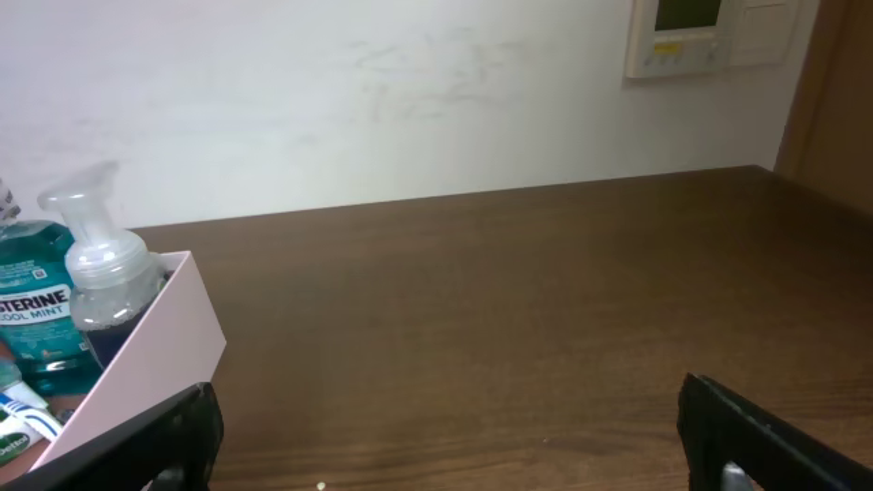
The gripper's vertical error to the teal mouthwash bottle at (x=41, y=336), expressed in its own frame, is 0.113 m down.
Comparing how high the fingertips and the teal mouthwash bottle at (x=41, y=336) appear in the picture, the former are lower.
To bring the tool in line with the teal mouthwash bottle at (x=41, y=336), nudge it left.
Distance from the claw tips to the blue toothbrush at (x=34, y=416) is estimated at 0.329 m.
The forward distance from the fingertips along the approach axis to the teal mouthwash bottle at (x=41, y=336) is 0.177 m.
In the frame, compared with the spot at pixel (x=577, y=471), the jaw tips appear higher.
